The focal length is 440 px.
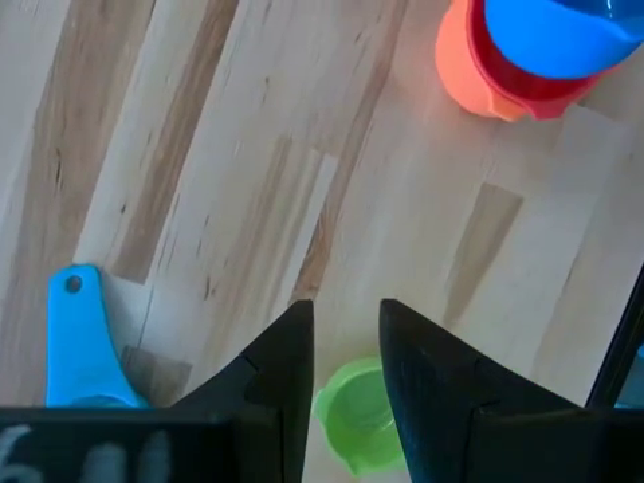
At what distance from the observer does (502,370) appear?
0.229ft

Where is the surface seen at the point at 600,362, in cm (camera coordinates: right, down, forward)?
(19.9, 8.7, 31.3)

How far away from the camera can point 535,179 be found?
0.291m

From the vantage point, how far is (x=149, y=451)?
3.5cm

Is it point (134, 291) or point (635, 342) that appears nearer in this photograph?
point (134, 291)

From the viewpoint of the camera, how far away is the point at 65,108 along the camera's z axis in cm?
24.8

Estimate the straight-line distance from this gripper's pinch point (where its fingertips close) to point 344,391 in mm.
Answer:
165

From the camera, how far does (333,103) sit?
0.881 feet

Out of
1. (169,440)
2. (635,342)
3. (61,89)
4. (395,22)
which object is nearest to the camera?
(169,440)

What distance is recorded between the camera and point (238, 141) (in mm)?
263

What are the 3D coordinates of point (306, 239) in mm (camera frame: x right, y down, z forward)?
(-10, -1, 275)

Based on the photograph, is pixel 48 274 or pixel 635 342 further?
pixel 635 342

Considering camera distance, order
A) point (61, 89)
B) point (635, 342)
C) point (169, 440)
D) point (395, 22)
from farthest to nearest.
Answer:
point (635, 342) → point (395, 22) → point (61, 89) → point (169, 440)

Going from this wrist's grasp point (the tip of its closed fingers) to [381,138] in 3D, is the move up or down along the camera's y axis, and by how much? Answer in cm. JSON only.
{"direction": "up", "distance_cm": 8.4}

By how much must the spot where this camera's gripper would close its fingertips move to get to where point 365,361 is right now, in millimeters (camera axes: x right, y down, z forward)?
(19, 55, 161)

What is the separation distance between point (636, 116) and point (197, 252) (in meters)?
0.305

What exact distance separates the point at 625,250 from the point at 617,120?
0.293ft

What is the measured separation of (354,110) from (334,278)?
106 mm

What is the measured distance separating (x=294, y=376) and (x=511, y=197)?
0.262 meters

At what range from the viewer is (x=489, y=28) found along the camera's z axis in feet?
0.714

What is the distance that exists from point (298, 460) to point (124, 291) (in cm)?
21.9

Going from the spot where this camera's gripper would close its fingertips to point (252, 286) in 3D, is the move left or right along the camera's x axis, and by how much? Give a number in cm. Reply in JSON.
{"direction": "left", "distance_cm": 5.1}

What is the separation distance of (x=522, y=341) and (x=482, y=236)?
0.080 meters

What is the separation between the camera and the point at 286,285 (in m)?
0.276

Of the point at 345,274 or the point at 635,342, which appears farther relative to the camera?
the point at 635,342

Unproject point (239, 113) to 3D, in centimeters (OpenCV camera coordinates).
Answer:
(-5.0, -7.7, 26.2)

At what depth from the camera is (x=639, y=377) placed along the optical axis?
12.38 inches
